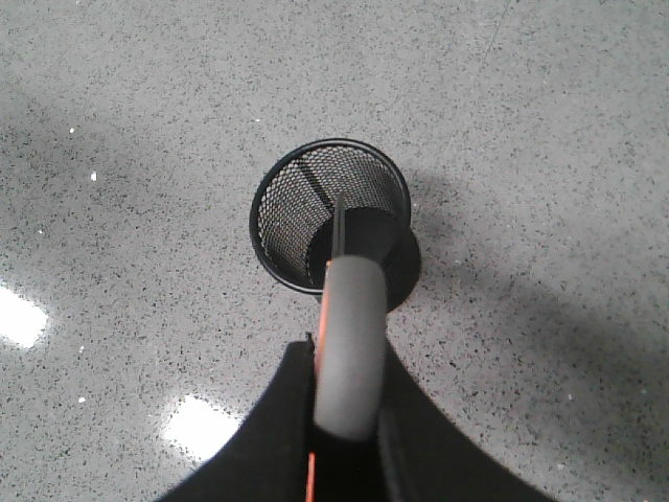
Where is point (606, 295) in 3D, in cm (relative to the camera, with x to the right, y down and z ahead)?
(16.7, 3.4, 32.2)

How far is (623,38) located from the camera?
376mm

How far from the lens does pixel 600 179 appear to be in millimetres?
346

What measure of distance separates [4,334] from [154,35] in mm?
293

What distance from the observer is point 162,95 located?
459mm

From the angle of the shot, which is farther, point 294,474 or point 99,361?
point 99,361

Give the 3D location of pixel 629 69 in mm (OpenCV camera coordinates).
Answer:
(207, -121, 367)

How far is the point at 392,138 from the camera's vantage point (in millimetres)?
392

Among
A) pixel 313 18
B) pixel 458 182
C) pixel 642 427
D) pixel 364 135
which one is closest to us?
pixel 642 427

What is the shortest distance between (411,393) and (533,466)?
0.258 meters

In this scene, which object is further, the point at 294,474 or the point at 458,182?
the point at 458,182

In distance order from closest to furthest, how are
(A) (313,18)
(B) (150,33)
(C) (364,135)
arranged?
(C) (364,135), (A) (313,18), (B) (150,33)

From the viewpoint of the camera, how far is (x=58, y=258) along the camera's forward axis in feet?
1.397

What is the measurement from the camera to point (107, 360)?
385 millimetres

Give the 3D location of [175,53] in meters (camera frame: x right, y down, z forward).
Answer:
(-0.150, -0.171, 0.472)

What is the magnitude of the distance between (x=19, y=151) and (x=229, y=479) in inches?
20.04

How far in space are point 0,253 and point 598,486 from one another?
477 mm

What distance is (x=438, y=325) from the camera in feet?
1.112

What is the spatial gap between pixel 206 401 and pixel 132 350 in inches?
2.87

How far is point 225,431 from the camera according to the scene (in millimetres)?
348

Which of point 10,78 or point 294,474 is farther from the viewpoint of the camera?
point 10,78

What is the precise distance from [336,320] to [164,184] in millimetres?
374

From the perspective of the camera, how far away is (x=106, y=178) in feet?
1.452
